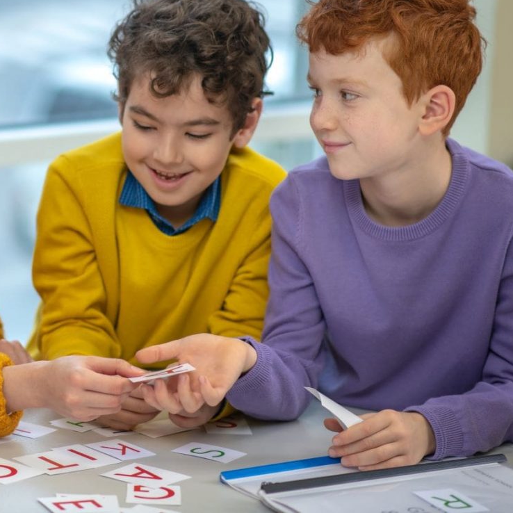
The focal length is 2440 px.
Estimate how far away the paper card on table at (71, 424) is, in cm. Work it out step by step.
Opposite edges: (50, 421), (93, 429)
Physical size ≈ 4.5 cm
Size in the image = √((93 − 50)² + (429 − 421)²) = 44 px
Depth = focal length × physical size ÷ size in the image = 2440 × 4.5 ÷ 44 = 249.5 cm
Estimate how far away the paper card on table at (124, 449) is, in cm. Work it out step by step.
Opposite edges: (86, 445), (154, 453)
Physical size ≈ 6.9 cm
Size in the image = √((154 − 86)² + (453 − 445)²) = 68 px
Depth = focal length × physical size ÷ size in the image = 2440 × 6.9 ÷ 68 = 247.6 cm
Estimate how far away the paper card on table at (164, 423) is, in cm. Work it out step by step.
Opposite edges: (134, 430), (188, 430)
Physical size ≈ 5.5 cm
Size in the image = 188 − 134 = 54 px
Depth = focal length × physical size ÷ size in the image = 2440 × 5.5 ÷ 54 = 248.5 cm
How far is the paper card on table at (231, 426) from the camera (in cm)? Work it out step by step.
Opposite edges: (204, 428), (251, 430)
Physical size ≈ 4.9 cm
Size in the image = √((251 − 204)² + (430 − 428)²) = 47 px
Depth = focal length × physical size ÷ size in the image = 2440 × 4.9 ÷ 47 = 254.4 cm
